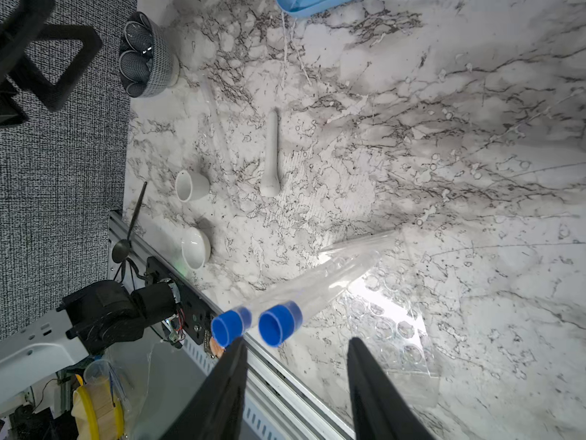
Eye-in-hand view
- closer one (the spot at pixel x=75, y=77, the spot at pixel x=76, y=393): The spot at pixel x=75, y=77
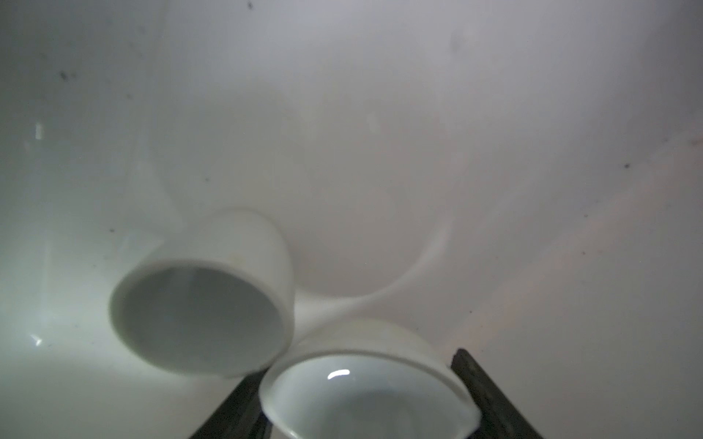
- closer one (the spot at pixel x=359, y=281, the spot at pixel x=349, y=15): The spot at pixel x=349, y=15
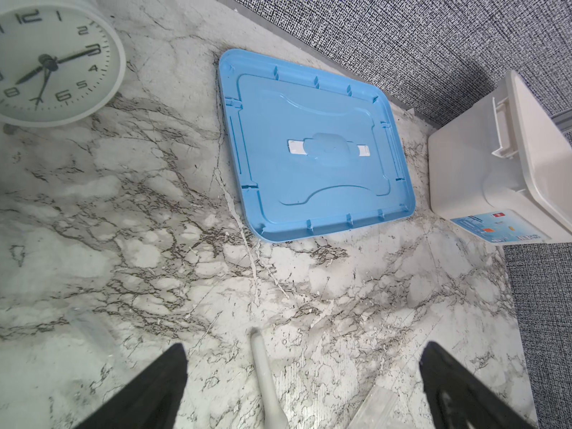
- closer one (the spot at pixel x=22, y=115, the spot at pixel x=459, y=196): The spot at pixel x=22, y=115
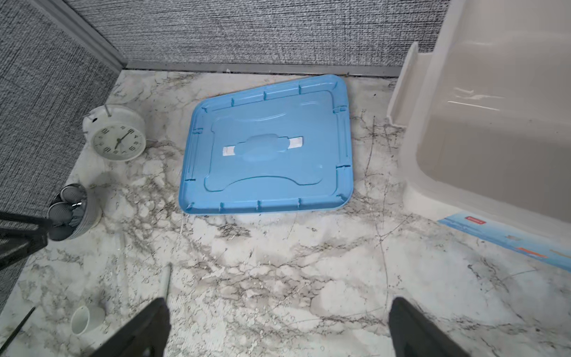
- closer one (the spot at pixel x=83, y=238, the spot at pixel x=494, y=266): The spot at pixel x=494, y=266
